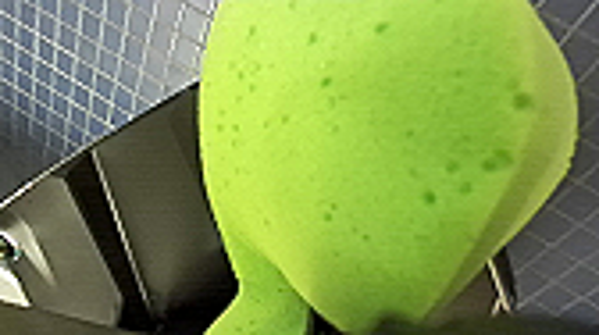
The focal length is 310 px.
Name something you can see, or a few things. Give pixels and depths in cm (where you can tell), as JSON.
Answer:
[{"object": "sponge", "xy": [376, 162]}, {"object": "dark floor tiles", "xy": [98, 62], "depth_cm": 63.7}]

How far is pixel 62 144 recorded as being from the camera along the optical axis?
0.759 metres

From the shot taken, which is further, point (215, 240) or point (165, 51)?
point (165, 51)

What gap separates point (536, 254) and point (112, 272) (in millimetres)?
654

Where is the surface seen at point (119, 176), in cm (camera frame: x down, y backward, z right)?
(0.8, -41.0, -22.6)

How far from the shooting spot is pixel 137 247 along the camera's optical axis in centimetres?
41.8

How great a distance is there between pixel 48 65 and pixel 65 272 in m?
0.492

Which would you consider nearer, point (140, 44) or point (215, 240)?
point (215, 240)

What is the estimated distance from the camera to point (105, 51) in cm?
62.3

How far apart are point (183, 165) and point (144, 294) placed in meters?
0.199

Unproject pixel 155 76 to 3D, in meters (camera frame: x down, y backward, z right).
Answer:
(-0.184, -0.610, -0.267)

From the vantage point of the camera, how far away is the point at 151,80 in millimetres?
616

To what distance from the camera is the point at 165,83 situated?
61.0cm

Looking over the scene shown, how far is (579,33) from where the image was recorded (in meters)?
0.400

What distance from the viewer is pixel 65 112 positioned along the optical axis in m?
0.716

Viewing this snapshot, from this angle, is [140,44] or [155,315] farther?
[140,44]

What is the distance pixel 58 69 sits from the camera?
67.3 centimetres

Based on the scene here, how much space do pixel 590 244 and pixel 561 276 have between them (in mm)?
72
